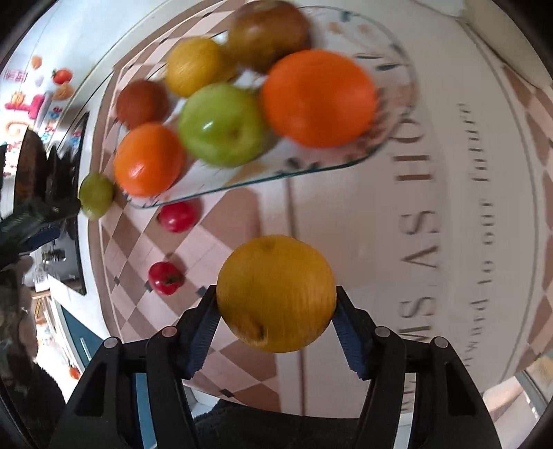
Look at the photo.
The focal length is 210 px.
Reading the photo row by row from the top, which of the green apple or the large yellow round fruit @ (276, 294) would you reach first?
Answer:
the green apple
To widen the gap between the large yellow round fruit @ (276, 294) and the dark reddish-brown round fruit @ (141, 104) by moving only the large yellow round fruit @ (276, 294), should it be shoved left or right in the image?
Answer:
right
Scrolling through this picture from its lower end, which of the dark reddish-brown round fruit @ (141, 104) or the large yellow round fruit @ (276, 294) do you come across first?
Answer:
the large yellow round fruit
